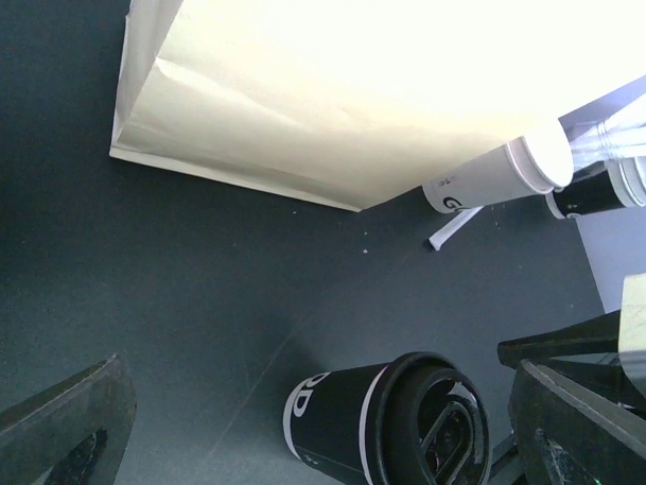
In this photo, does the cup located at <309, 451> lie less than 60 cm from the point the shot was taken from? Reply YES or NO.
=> YES.
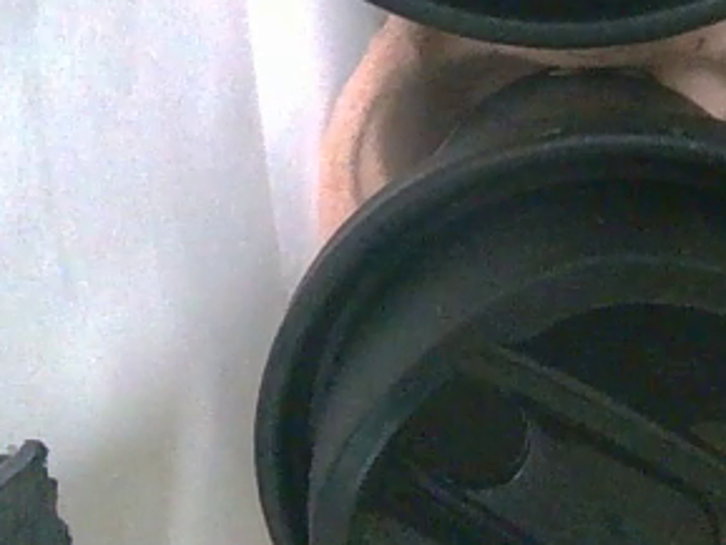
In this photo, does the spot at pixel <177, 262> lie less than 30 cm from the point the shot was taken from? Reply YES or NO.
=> YES.
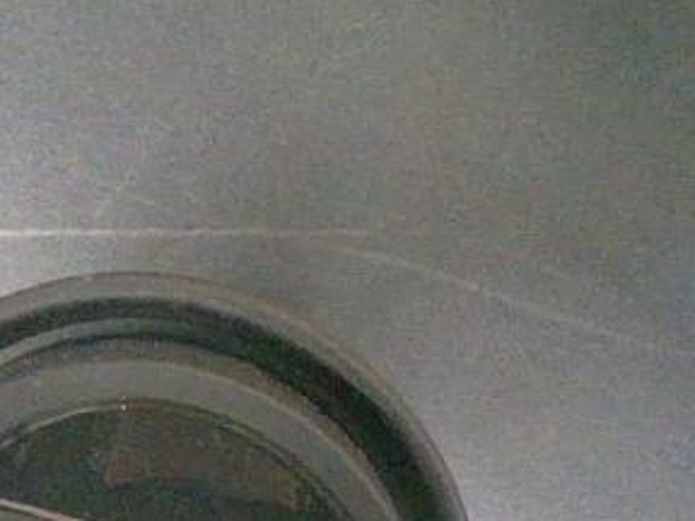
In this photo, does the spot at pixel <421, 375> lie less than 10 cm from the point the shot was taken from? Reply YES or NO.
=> NO.
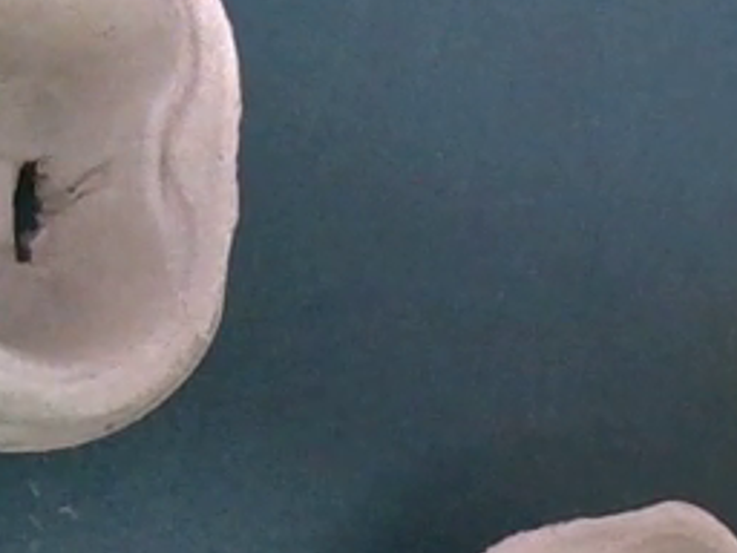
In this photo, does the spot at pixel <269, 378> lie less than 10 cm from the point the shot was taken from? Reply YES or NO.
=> NO.
